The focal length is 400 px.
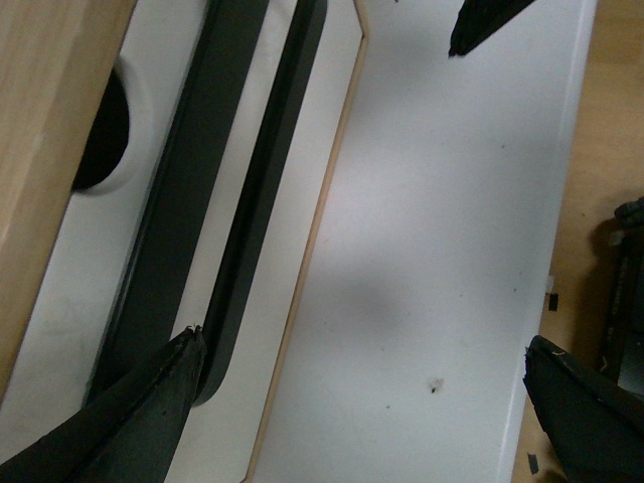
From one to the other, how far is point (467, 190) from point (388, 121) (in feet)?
0.256

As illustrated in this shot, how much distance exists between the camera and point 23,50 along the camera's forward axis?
95mm

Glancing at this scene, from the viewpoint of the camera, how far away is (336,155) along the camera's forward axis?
11.82 inches

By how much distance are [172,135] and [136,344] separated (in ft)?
0.221

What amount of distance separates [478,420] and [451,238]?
0.116m

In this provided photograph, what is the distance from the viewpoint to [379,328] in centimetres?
27.4

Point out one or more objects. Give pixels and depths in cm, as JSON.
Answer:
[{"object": "handle", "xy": [253, 201], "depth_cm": 15.9}]

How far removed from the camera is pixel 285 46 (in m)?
0.173

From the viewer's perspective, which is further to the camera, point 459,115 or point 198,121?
point 459,115

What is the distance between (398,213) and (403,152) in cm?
4.6

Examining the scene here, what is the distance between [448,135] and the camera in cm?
28.5

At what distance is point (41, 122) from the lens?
92 millimetres

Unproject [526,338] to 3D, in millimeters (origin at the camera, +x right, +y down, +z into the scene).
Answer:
(128, 57, 249)

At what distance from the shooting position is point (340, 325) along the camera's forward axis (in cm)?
28.2

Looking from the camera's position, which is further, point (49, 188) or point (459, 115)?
point (459, 115)

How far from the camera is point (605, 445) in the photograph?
0.250ft

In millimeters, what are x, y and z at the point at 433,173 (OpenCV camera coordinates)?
(78, -52, 283)

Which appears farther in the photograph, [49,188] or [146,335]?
[146,335]
